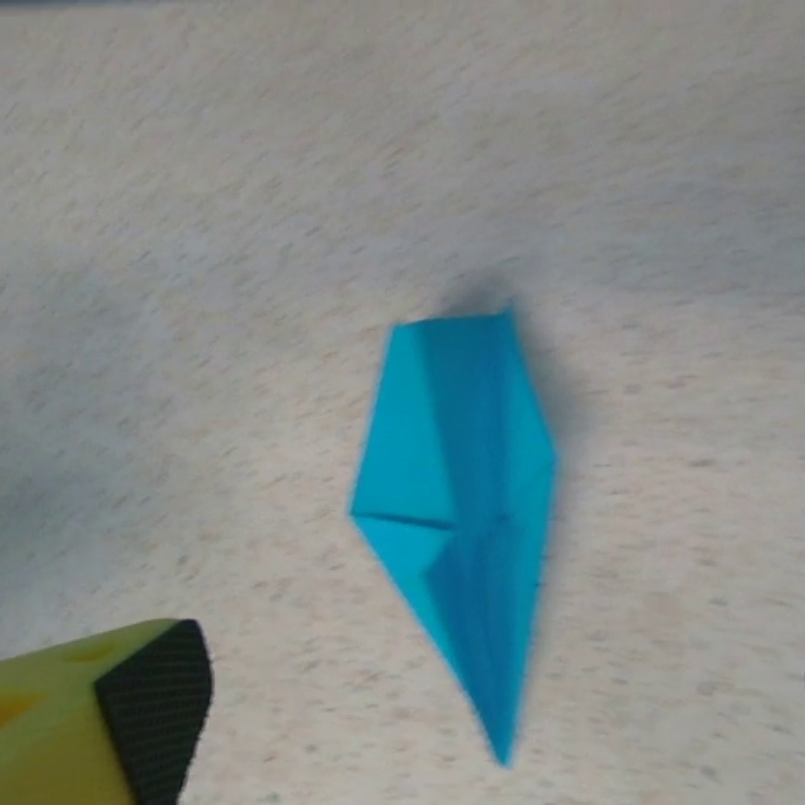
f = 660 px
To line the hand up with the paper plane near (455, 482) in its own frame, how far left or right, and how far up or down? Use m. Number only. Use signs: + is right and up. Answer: [-0.022, -0.084]
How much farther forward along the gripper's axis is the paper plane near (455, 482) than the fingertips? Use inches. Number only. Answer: 6.9
